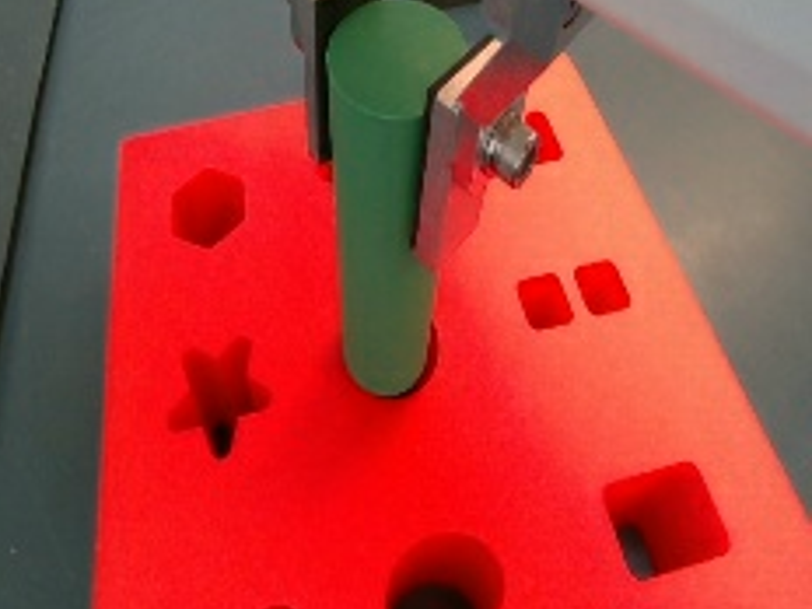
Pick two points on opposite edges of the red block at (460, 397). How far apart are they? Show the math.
True size ≈ 23.1 cm
Endpoints: (110, 397), (743, 397)
Size in the image = 743 - 110 = 633 px
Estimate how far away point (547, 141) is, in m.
0.264
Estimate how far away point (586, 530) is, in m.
0.177
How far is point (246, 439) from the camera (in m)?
0.194
